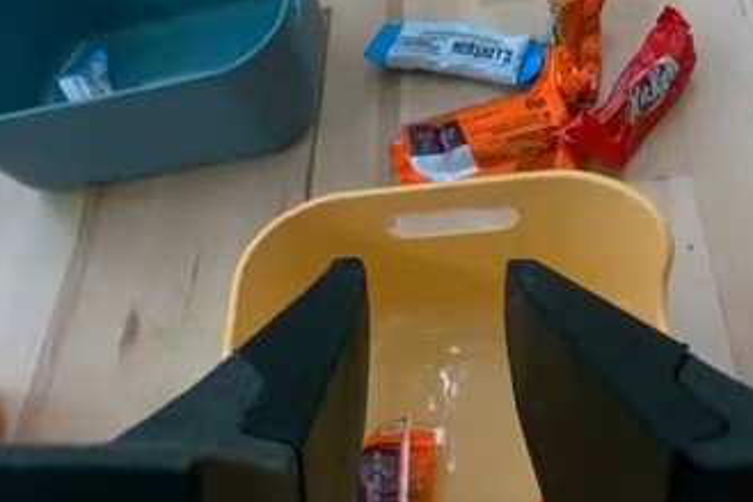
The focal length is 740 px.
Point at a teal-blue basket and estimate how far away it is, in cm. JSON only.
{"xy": [197, 14], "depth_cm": 45.6}
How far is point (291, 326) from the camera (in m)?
0.082
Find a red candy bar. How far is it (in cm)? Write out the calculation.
Pixel: (605, 131)
Endpoints: (621, 78), (663, 114)
Span in the image = √((663 − 621)² + (114 − 78)²) = 55 px
Actual span ≈ 2.4 cm
Distance = focal length × actual span / span in the image = 740 × 2.4 / 55 = 32.3 cm
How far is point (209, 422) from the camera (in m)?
0.061
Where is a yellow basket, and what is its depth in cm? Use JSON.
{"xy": [438, 234], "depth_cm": 27.1}
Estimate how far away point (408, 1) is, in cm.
42.7
